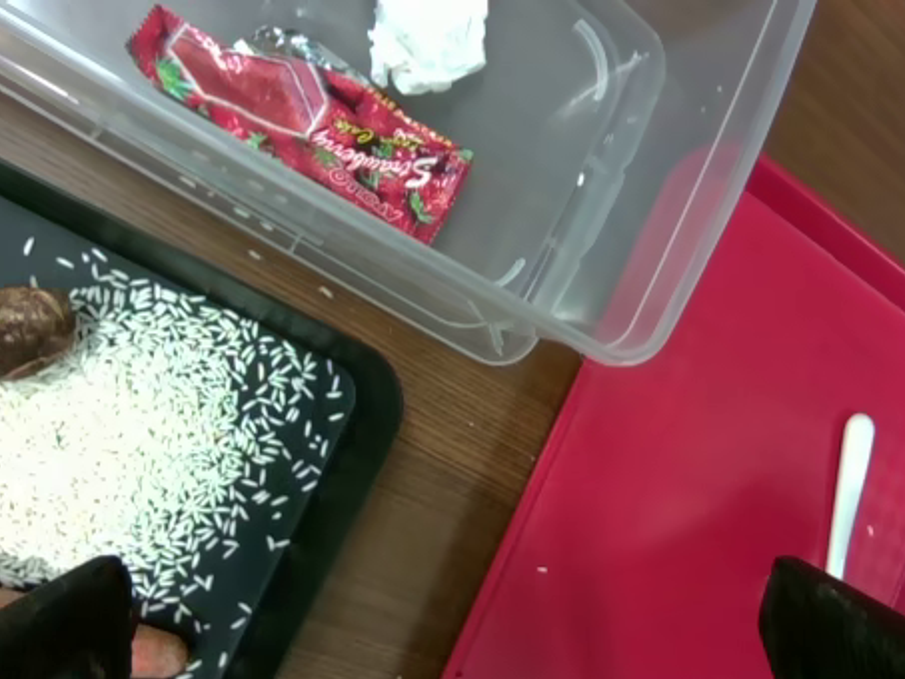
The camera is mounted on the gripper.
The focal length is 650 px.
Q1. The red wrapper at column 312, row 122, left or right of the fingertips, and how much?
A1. left by 57 millimeters

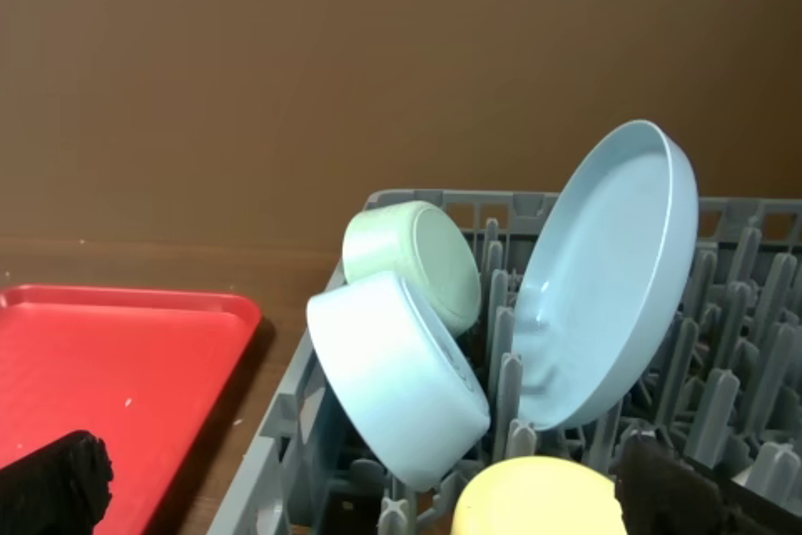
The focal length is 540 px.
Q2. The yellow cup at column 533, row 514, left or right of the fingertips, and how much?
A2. right by 51 millimeters

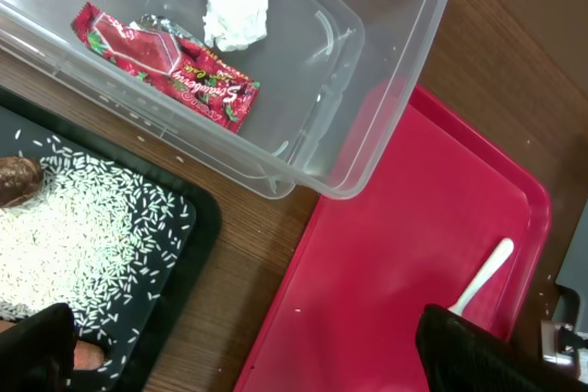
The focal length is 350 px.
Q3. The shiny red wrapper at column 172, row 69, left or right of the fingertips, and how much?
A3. left by 57 millimeters

